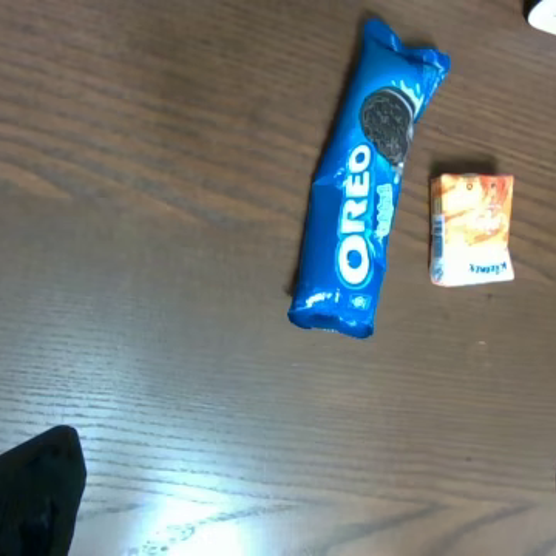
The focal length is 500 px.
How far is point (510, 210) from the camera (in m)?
0.340
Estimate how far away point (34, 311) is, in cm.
29.0
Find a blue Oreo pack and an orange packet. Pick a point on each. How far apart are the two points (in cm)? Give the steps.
Blue Oreo pack: pixel (402, 71), depth ≈ 31.1 cm
Orange packet: pixel (471, 195), depth ≈ 33.1 cm
Gap in the image plane ≈ 8.9 cm
Depth gap = 33.1 - 31.1 = 2.0 cm
Total distance = √(gap in the image plane² + depth gap²) = √(8.9² + 2.0²) = 9.1 cm
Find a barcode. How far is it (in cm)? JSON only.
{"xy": [436, 218], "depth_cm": 33.8}
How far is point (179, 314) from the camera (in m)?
0.314
